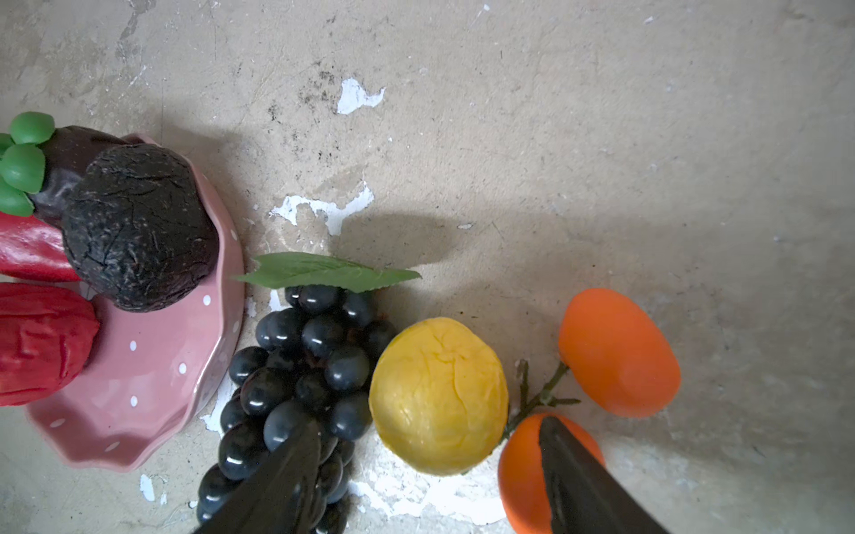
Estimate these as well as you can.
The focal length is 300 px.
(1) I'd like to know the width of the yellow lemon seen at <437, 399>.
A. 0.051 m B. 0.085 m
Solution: A
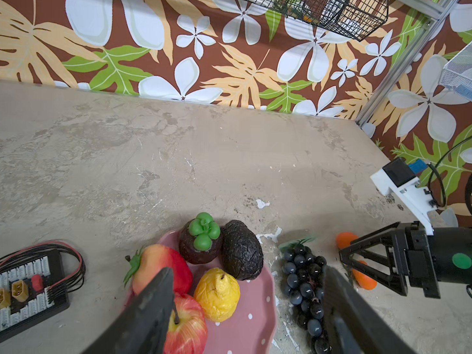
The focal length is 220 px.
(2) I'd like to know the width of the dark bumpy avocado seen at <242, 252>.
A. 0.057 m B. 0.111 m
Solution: A
